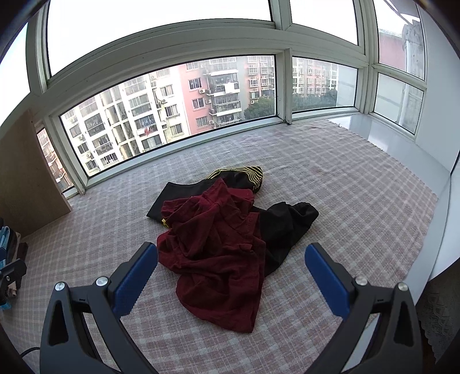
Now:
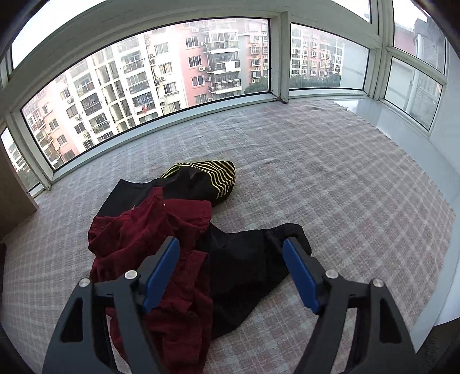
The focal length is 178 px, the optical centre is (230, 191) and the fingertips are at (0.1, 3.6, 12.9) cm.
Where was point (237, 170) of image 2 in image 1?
[262, 173]
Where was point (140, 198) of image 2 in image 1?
[193, 193]
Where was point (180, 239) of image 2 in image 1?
[240, 208]
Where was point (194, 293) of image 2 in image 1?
[253, 238]
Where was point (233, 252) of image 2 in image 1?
[272, 212]
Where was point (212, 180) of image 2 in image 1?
[249, 177]
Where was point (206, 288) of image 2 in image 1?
[258, 236]
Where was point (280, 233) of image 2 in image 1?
[298, 207]
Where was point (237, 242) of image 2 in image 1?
[273, 208]
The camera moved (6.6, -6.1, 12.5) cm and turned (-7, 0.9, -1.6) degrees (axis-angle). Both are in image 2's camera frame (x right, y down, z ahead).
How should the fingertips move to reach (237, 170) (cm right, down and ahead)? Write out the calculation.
In image 1: (262, 173)
Lens distortion: small
Corrected for the turn = (262, 173) rotated by (7, -0.9, 1.6) degrees = (261, 152)
Parallax in x = 261 - 237 = 24 px
Pixels from centre = 261 - 230 = 31 px
Depth = (focal length * move right - pixels from centre * move ahead) / parallax = (178 * 6.6 - 31 * 12.5) / 24 = (1174.8 - 387.5) / 24 = 787.3 / 24 = 32.8 cm
Right of the camera ~ 1.3 cm
Down from the camera ~ -4.0 cm
Offset = (right, down, depth) - fingertips = (1.3, -4.0, 32.8) - (0.1, 3.6, 12.9) = (1.2, -7.6, 19.9) cm
Between the fingers? no
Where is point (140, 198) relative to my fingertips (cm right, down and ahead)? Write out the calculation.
In image 1: (193, 193)
Lens distortion: too large to triangulate
Depth by eye ~ 28.2 cm
Right of the camera ~ -15.9 cm
Down from the camera ~ 1.2 cm
Offset = (right, down, depth) - fingertips = (-15.9, 1.2, 28.2) - (0.1, 3.6, 12.9) = (-16.0, -2.4, 15.3) cm
Between the fingers? no
